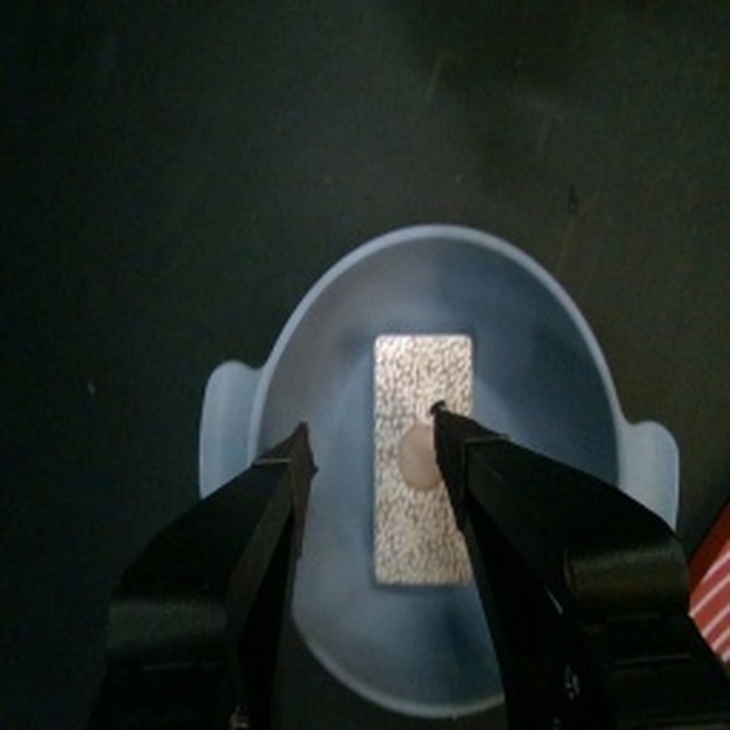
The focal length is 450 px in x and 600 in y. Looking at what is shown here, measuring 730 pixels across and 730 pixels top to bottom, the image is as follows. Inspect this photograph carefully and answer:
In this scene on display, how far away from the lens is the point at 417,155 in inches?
7.39

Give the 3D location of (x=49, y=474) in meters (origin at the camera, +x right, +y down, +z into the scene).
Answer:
(-0.142, 0.036, 0.199)

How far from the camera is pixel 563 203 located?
184 millimetres

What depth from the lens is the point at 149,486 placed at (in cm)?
19.6

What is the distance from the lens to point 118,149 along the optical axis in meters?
0.195

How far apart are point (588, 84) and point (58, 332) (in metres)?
0.242

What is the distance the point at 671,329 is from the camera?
182 mm

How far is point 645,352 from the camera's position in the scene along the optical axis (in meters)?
0.182

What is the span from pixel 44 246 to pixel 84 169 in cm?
3.2

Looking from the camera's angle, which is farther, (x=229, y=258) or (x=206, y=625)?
(x=229, y=258)

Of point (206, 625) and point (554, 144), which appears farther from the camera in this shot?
point (554, 144)

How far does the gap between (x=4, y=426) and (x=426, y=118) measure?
213 millimetres

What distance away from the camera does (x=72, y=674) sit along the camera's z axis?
20.0 centimetres

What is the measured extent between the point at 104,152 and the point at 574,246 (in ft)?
0.673

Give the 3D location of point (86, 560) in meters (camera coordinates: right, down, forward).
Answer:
(-0.125, 0.065, 0.199)

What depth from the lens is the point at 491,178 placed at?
18.6 centimetres
